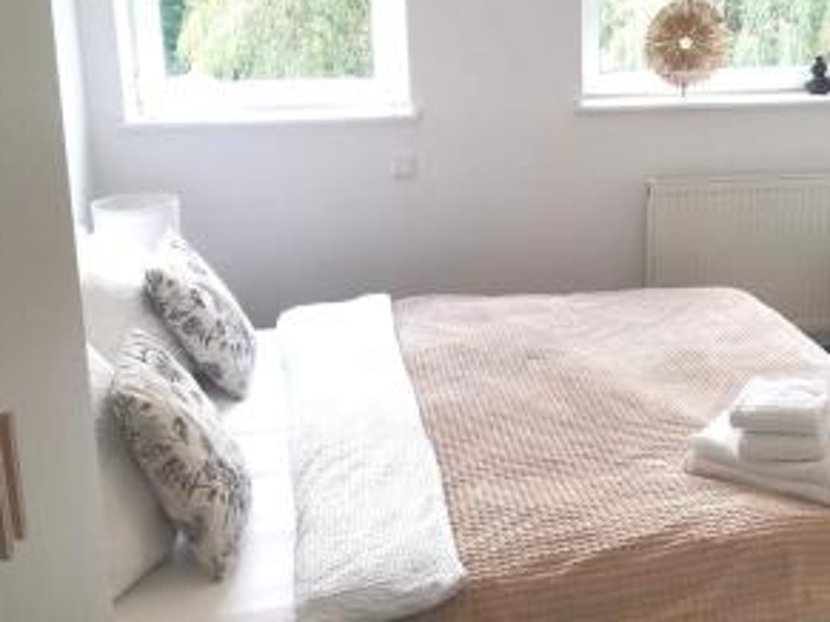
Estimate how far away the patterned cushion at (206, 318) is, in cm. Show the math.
Opposite edges: (155, 251), (250, 383)
Actual size ≈ 38.7 cm
Size in the image = √((250 − 155)² + (383 − 251)²) = 163 px
Focal length ≈ 1250 px
Depth = focal length × actual size ÷ size in the image = 1250 × 38.7 ÷ 163 = 296.8 cm
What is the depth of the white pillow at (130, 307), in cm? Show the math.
Opposite edges: (109, 238), (109, 360)
Actual size ≈ 27.2 cm
Size in the image = 360 − 238 = 122 px
Depth = focal length × actual size ÷ size in the image = 1250 × 27.2 ÷ 122 = 278.7 cm
